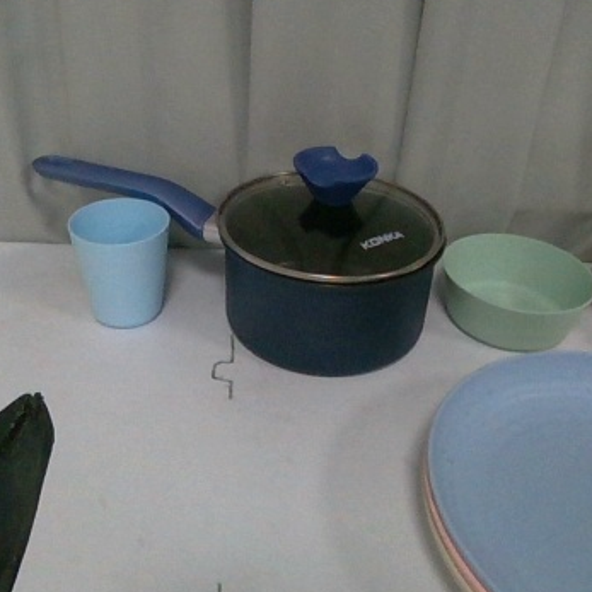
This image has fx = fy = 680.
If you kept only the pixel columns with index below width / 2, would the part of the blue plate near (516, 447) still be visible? no
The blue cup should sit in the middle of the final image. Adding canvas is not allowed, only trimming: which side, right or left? right
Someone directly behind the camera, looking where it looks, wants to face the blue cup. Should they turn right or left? left
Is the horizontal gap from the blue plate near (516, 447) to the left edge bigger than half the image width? yes
